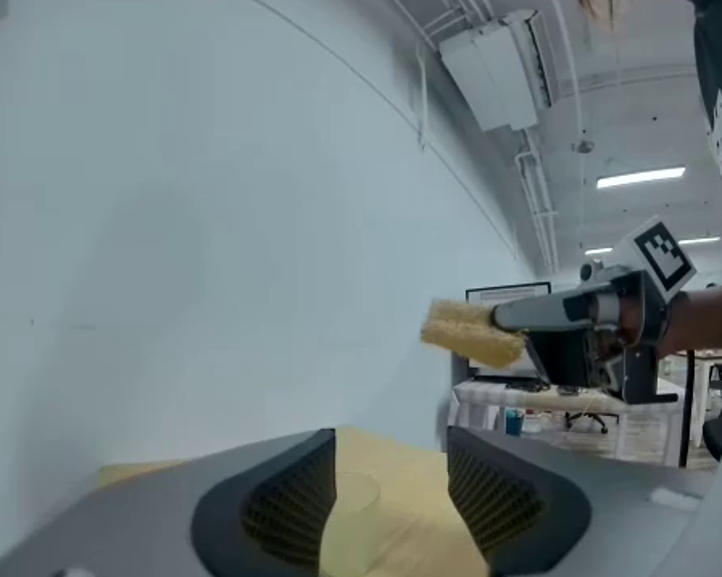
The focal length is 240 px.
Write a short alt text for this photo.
Open gripper fingers in front of a pale wall, with another gripper holding a yellow sponge nearby.
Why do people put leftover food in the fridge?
The cold slows the growth of germs, so the food stays safe to eat for longer.
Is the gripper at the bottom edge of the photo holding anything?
Nothing clearly gripped; its fingers are apart
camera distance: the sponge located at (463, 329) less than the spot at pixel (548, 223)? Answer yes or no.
yes
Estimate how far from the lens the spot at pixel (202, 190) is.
490 mm
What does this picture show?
A wrist-style camera view looks past two dark gripper fingers toward a pale wall, with a second hand-held gripper on the right holding a yellow sponge in a large workspace.
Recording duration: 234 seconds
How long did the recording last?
234 seconds
